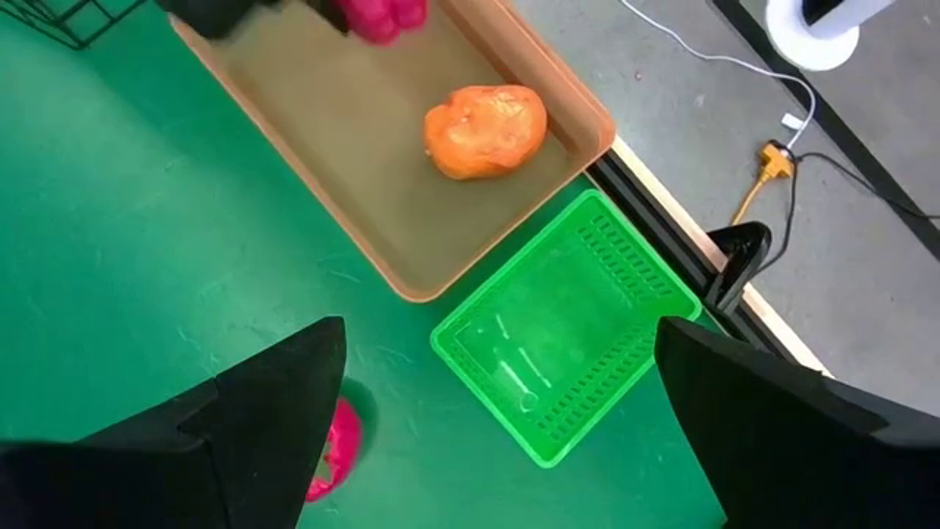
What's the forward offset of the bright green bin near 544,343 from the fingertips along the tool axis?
Around 8.6in forward.
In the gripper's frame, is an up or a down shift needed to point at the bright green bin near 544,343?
Shift down.
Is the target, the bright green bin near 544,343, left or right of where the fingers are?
Hmm, right.
